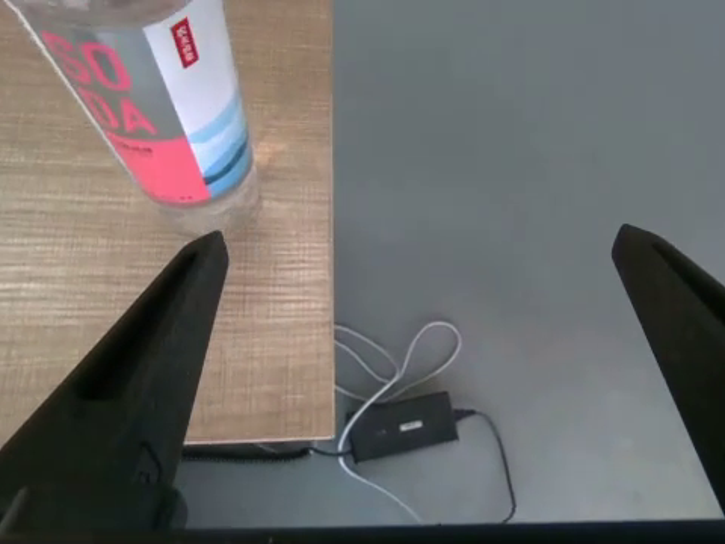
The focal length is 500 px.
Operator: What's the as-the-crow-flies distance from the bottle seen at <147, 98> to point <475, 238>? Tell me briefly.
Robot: 97.8cm or so.
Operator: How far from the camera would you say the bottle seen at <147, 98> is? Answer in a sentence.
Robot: I'd say 15.9cm.
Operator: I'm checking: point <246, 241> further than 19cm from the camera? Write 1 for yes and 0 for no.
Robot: 1
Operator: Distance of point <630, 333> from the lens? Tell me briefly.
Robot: 106.0cm, roughly.
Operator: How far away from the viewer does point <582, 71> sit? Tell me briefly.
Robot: About 126.8cm from the camera.
